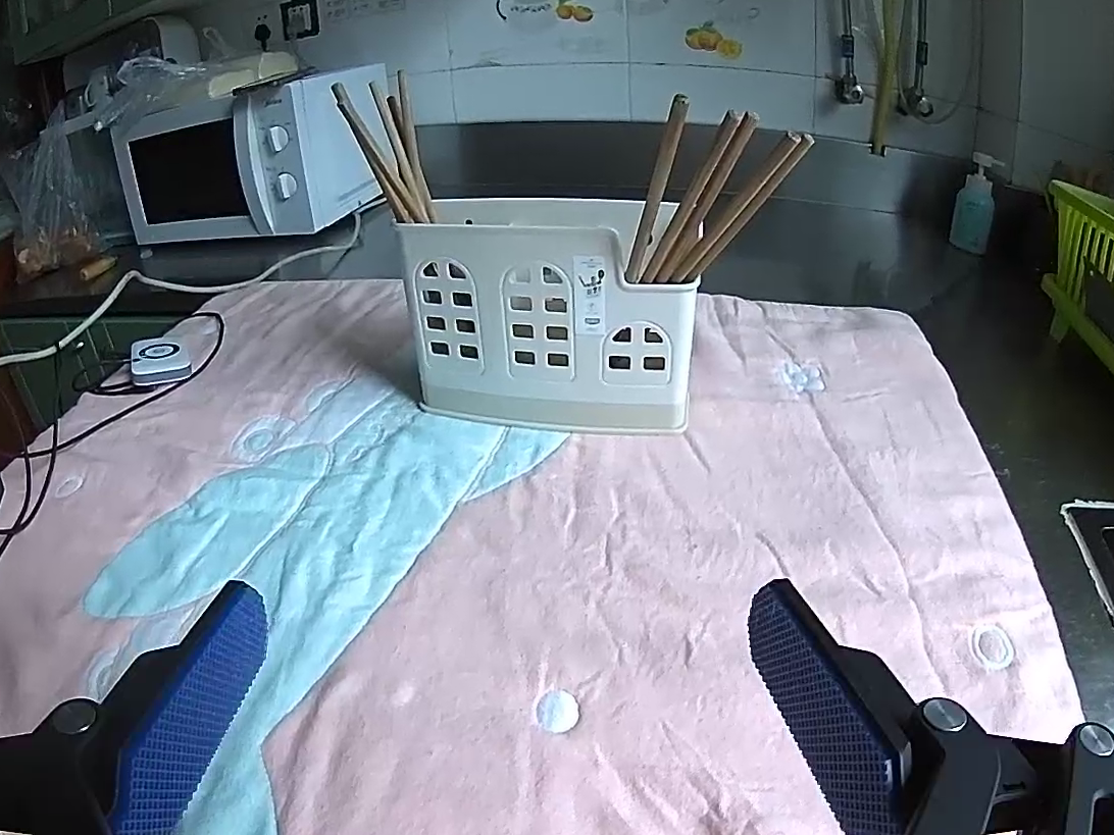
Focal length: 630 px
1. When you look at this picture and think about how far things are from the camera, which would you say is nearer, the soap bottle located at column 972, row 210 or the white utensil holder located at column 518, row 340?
the white utensil holder
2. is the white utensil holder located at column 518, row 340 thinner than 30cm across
yes
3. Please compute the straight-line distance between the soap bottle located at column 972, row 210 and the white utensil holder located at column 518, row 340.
approximately 33.3in
